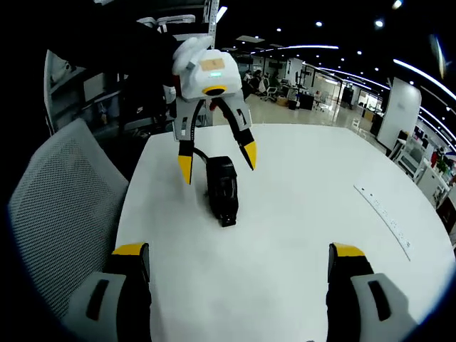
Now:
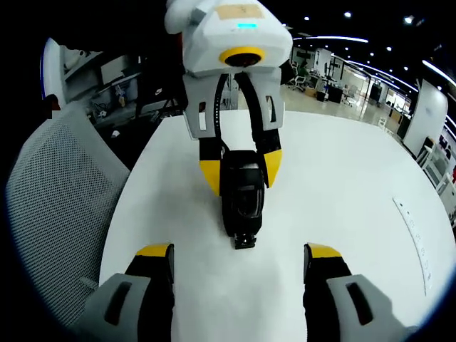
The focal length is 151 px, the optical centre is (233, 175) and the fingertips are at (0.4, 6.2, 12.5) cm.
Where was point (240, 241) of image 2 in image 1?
[225, 220]
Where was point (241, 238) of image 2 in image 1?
[226, 217]
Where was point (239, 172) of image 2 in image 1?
[218, 170]
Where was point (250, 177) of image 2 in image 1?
[227, 172]
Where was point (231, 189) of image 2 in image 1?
[215, 181]
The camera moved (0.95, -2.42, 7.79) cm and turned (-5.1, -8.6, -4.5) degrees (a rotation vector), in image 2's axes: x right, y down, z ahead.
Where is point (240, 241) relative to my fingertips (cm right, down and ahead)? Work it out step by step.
In image 1: (225, 220)
Lens distortion: small
Without the rotation = (225, 220) rotated by (5.1, 8.6, 4.5) degrees = (245, 206)
Shift in y = 206 - 241 = -35 px
Pixels from centre = 206 - 175 = 31 px
Depth = (focal length * move down - pixels from centre * move ahead) / shift = (151 * (-2.42) - 31 * 7.79) / (-35) = (-365.42 - 241.49) / (-35) = -606.91 / (-35) = 17.3 cm
Right of the camera ≈ 0.9 cm
Down from the camera ≈ 8.1 cm
Offset = (right, down, depth) - fingertips = (0.9, 8.1, 17.3) - (0.4, 6.2, 12.5) = (0.5, 1.9, 4.8) cm
Would the fingertips close on that exact spot? no
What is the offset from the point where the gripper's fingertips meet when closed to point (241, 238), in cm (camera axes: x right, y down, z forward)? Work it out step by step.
In image 1: (226, 217)
Lens distortion: small
Without the rotation = (226, 217) rotated by (5.1, 8.6, 4.5) degrees = (246, 203)
Shift in y = 203 - 238 = -35 px
Pixels from centre = 203 - 175 = 28 px
Depth = (focal length * move down - pixels from centre * move ahead) / shift = (151 * (-2.42) - 28 * 7.79) / (-35) = (-365.42 - 218.12) / (-35) = -583.54 / (-35) = 16.7 cm
Right of the camera ≈ 1.0 cm
Down from the camera ≈ 7.4 cm
Offset = (right, down, depth) - fingertips = (1.0, 7.4, 16.7) - (0.4, 6.2, 12.5) = (0.6, 1.2, 4.2) cm
Would the fingertips close on that exact spot? no
